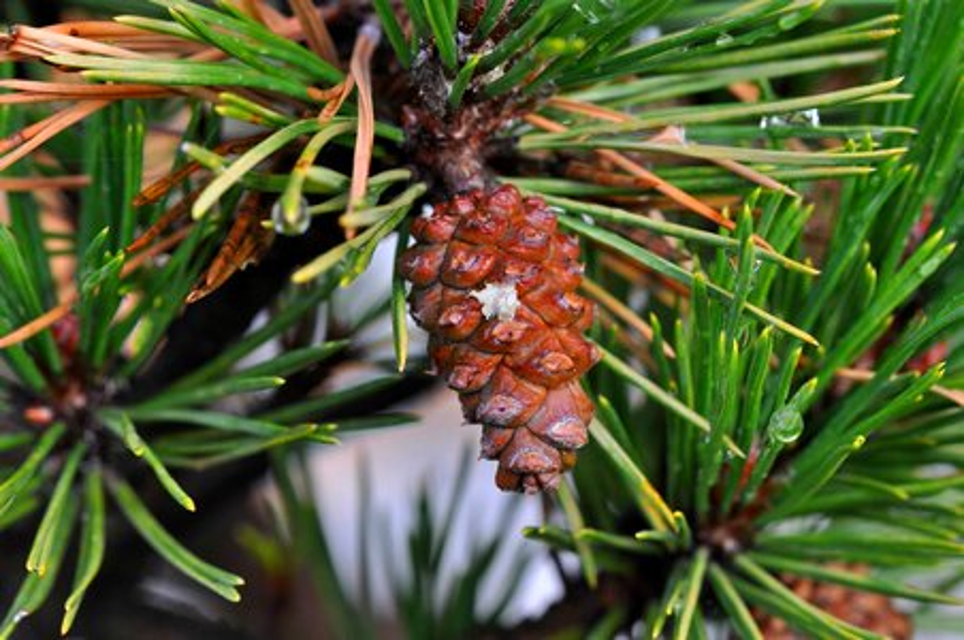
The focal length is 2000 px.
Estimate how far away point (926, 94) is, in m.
0.31
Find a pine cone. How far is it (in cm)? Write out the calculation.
Position in the image: (506, 327)
Endpoints: (470, 193), (551, 487)
Size in pixels = sqrt((551 - 470)**2 + (487 - 193)**2) = 305 px
Physical size ~ 4.4 cm
Distance from the camera = focal length * physical size / size in pixels = 2000 * 4.4 / 305 = 28.9 cm
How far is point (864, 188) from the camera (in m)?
0.31
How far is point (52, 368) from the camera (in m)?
0.32
